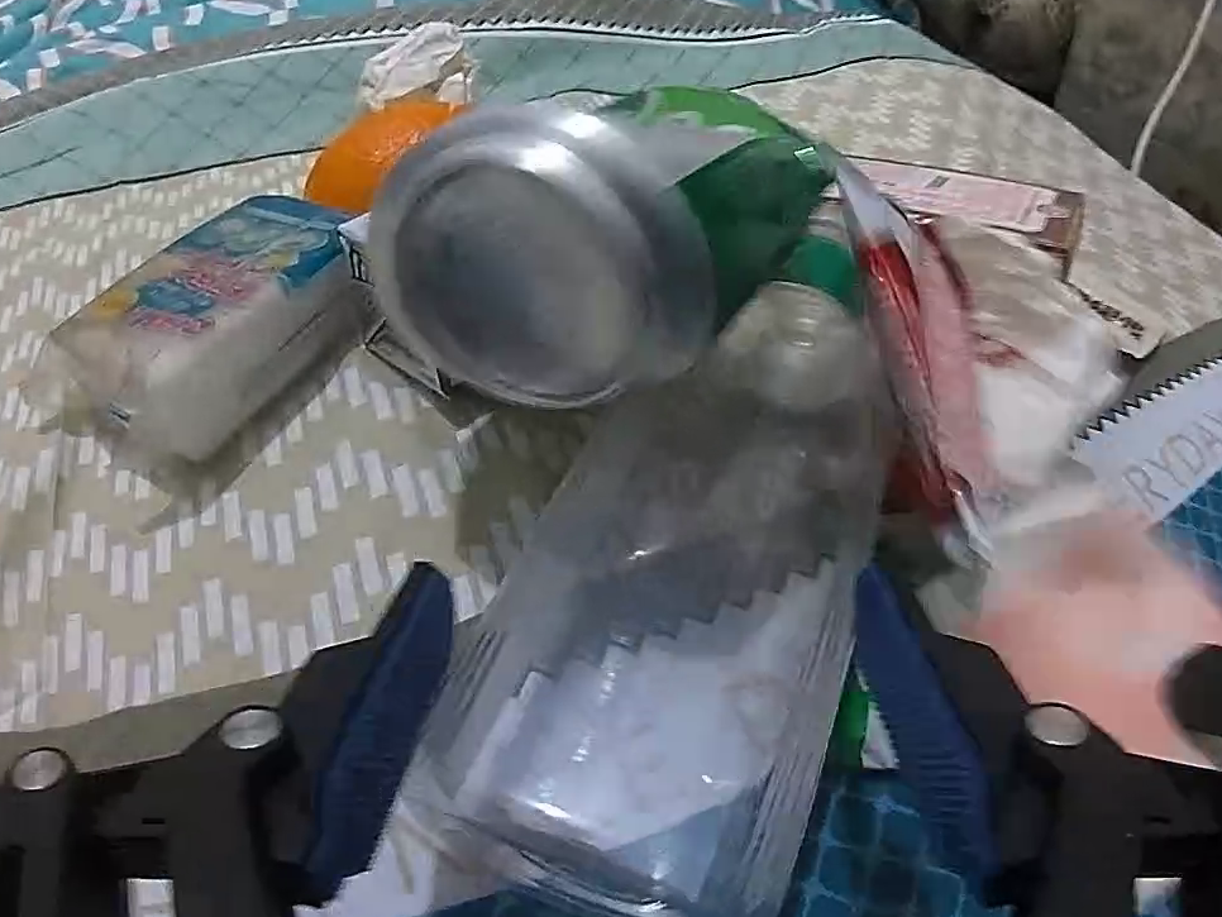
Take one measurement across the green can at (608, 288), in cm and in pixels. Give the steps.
Physical span ≈ 5.0 cm
Edges: (591, 110), (619, 393)
Span in pixels = √((619 − 591)² + (393 − 110)²) = 284 px
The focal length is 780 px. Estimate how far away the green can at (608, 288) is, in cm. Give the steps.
Distance from the camera = focal length × physical span / span in pixels = 780 × 5.0 / 284 = 13.7 cm
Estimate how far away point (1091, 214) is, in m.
0.38
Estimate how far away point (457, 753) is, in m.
0.11
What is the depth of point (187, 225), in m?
0.28
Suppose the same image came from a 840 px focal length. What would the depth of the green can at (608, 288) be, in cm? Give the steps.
Distance from the camera = focal length × physical span / span in pixels = 840 × 5.0 / 284 = 14.8 cm
